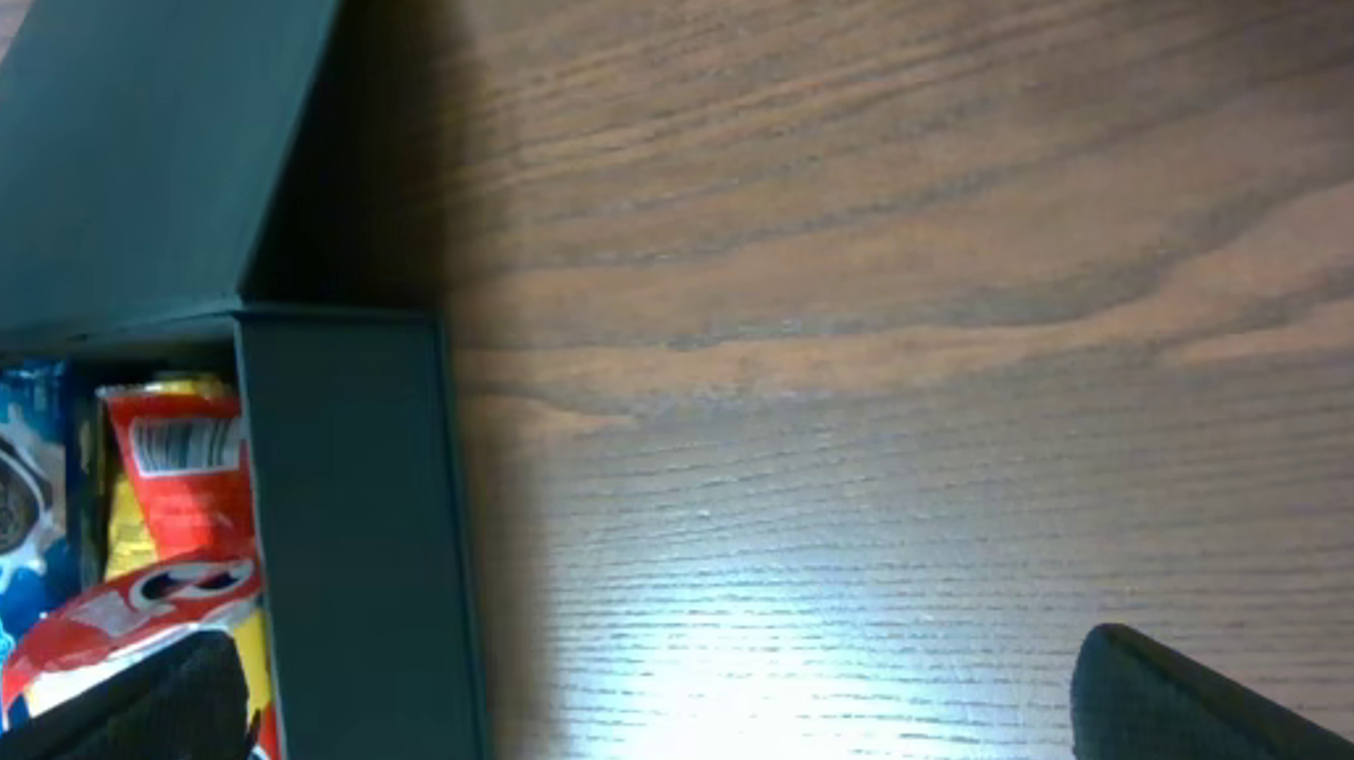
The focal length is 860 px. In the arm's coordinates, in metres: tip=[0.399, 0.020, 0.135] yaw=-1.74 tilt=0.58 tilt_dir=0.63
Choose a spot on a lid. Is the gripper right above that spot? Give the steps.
Lid: pixel (90, 227)
Going straight down, the gripper lands at: (880, 496)
Error right in the picture ≈ -0.229 m
Error up in the picture ≈ 0.076 m
Picture right, in the arm's axes = (cos(yaw), sin(yaw)) = (cos(-1.74), sin(-1.74)) = (-0.168, -0.986)
Picture up, in the arm's axes = (-sin(yaw), cos(yaw)) = (0.986, -0.168)
Move = error right × picture right + error up × picture up = -0.229 × (-0.168, -0.986) + 0.076 × (0.986, -0.168) = (0.113, 0.213) m
New position = tip + move = (0.399, 0.020) + (0.113, 0.213) = (0.512, 0.233) m
Distance to move = √(0.113² + 0.213²) = 0.241 m
Lined up (within 0.02 m)? 0.241 ≥ 0.02, so no
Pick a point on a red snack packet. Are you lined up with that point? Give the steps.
Red snack packet: pixel (177, 424)
Going straight down, the gripper lands at: (880, 496)
Error right in the picture ≈ -0.217 m
Error up in the picture ≈ 0.013 m
Picture right, in the arm's axes = (cos(yaw), sin(yaw)) = (cos(-1.74), sin(-1.74)) = (-0.168, -0.986)
Picture up, in the arm's axes = (-sin(yaw), cos(yaw)) = (0.986, -0.168)
Move = error right × picture right + error up × picture up = -0.217 × (-0.168, -0.986) + 0.013 × (0.986, -0.168) = (0.049, 0.212) m
New position = tip + move = (0.399, 0.020) + (0.049, 0.212) = (0.448, 0.232) m
Distance to move = √(0.049² + 0.212²) = 0.218 m
Lined up (within 0.02 m)? 0.218 ≥ 0.02, so no
